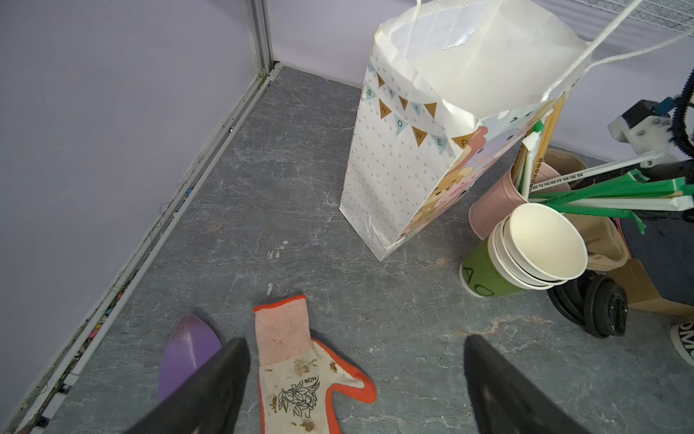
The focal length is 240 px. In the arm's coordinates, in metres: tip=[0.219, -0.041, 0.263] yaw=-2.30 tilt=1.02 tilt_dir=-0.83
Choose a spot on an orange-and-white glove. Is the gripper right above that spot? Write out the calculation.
Orange-and-white glove: pixel (304, 371)
Where the gripper would land: (319, 364)
Offset right in the image ≈ -0.017 m
Offset up in the image ≈ -0.007 m
Image right, in the arm's axes = (cos(yaw), sin(yaw)) = (cos(-2.30), sin(-2.30)) = (-0.666, -0.746)
Image up, in the arm's axes = (-sin(yaw), cos(yaw)) = (0.746, -0.666)
Move = offset right · image right + offset up · image up = -0.017 · (-0.666, -0.746) + (-0.007) · (0.746, -0.666) = (0.006, 0.017) m
Target = tip + move = (0.219, -0.041) + (0.006, 0.017) = (0.225, -0.024) m
Distance to move = √(0.006² + 0.017²) = 0.018 m
Lined up (within 0.02 m)? 0.018 < 0.02, so yes
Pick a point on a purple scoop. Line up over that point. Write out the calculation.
Purple scoop: pixel (193, 344)
Where the gripper would land: (319, 364)
Offset right in the image ≈ -0.153 m
Offset up in the image ≈ 0.019 m
Image right, in the arm's axes = (cos(yaw), sin(yaw)) = (cos(-2.30), sin(-2.30)) = (-0.666, -0.746)
Image up, in the arm's axes = (-sin(yaw), cos(yaw)) = (0.746, -0.666)
Move = offset right · image right + offset up · image up = -0.153 · (-0.666, -0.746) + 0.019 · (0.746, -0.666) = (0.116, 0.101) m
Target = tip + move = (0.219, -0.041) + (0.116, 0.101) = (0.335, 0.060) m
Distance to move = √(0.116² + 0.101²) = 0.154 m
Lined up already (within 0.02 m)? 0.154 ≥ 0.02, so no
